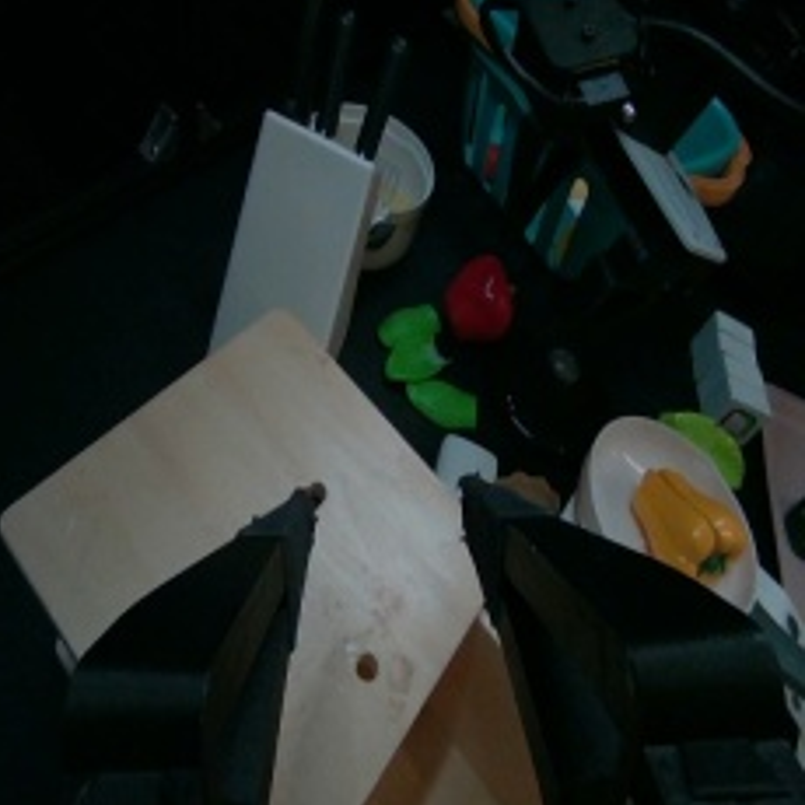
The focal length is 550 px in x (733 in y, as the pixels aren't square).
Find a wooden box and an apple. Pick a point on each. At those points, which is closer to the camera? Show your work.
Wooden box: at (456, 768), depth: about 27.7 cm
Apple: at (484, 299), depth: about 42.0 cm
Comparison: 27.7 < 42.0
Closer: wooden box
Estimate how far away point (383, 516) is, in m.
0.23
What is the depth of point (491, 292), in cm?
42.0
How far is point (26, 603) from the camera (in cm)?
30.0
